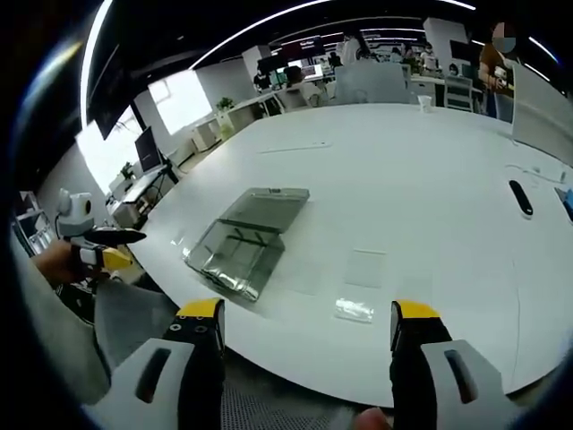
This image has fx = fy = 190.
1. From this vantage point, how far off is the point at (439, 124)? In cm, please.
53.7 cm.
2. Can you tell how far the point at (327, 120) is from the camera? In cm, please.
79.3 cm.
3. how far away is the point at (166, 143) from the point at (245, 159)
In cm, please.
460.2 cm.
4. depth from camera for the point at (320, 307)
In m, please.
0.232 m.
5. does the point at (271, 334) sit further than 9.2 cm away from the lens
Yes.
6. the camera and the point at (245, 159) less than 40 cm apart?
No.
